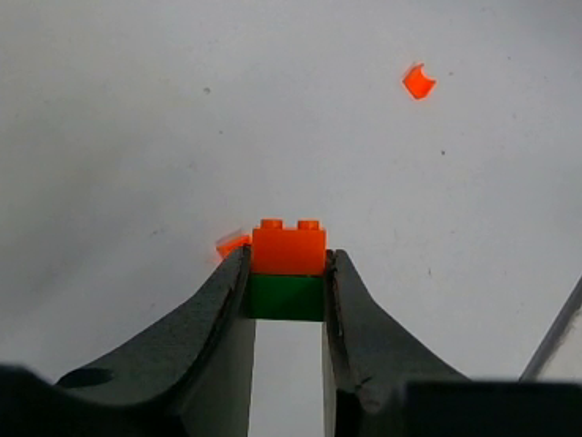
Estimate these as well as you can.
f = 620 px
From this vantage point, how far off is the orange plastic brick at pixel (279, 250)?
approx. 0.130 metres

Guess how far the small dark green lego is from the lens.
approx. 0.129 metres

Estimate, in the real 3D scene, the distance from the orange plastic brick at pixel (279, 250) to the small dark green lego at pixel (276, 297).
approx. 0.010 metres

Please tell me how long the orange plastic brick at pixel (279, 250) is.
approx. 0.015 metres

